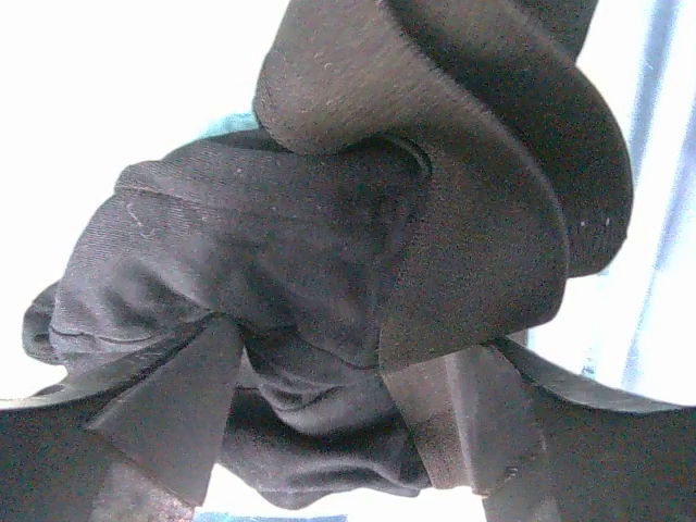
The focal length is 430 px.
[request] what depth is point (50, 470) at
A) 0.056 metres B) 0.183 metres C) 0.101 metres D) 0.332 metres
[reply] A
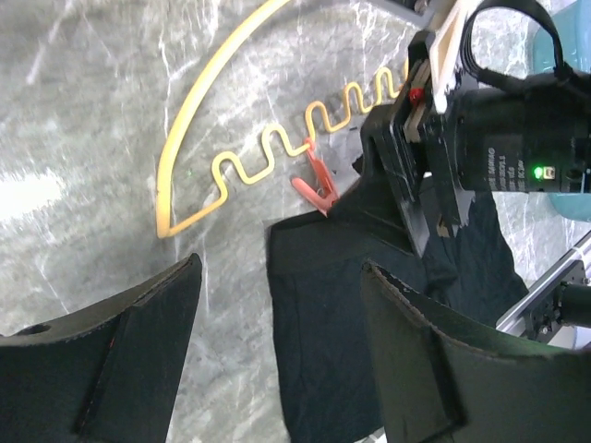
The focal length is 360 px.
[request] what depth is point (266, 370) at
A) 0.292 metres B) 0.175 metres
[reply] A
